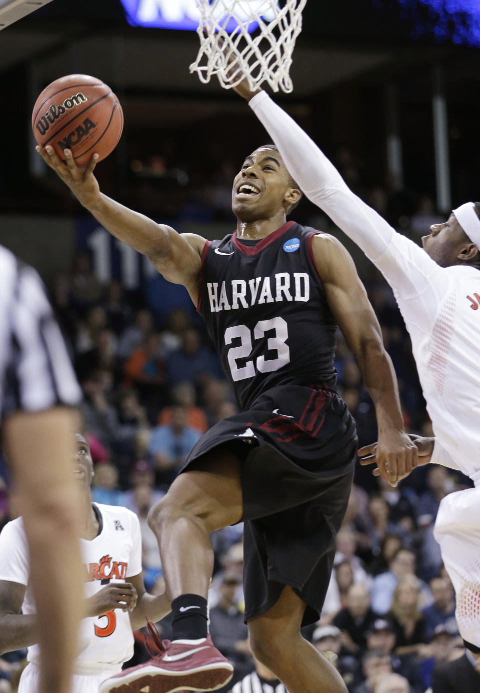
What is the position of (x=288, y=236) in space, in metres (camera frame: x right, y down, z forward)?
(0.22, -0.50, 8.85)

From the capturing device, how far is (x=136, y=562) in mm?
10430

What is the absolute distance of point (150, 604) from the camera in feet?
32.2

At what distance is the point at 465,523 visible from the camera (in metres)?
7.41

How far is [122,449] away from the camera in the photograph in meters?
21.1

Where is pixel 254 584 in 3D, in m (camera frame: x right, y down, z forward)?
(0.07, 1.05, 8.64)

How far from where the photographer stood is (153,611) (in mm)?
9805

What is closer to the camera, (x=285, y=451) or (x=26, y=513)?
(x=26, y=513)

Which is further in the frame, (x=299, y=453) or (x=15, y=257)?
(x=299, y=453)

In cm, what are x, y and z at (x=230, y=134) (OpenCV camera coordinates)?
(-17, -381, 3509)

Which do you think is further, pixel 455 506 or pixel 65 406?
pixel 455 506

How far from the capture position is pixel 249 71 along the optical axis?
8555mm

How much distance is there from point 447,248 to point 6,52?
67.1 feet

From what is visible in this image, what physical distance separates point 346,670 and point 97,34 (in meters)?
14.0

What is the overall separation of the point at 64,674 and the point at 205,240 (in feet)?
18.5

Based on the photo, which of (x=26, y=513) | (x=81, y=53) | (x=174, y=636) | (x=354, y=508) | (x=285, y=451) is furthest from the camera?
(x=81, y=53)

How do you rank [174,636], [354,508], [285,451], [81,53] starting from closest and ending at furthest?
[174,636] < [285,451] < [354,508] < [81,53]

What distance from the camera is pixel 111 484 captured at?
18.5 m

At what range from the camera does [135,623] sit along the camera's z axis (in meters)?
10.1

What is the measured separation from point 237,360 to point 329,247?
636 mm

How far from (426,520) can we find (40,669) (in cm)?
1749

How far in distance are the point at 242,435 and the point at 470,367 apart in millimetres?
916

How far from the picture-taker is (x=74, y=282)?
2594 centimetres
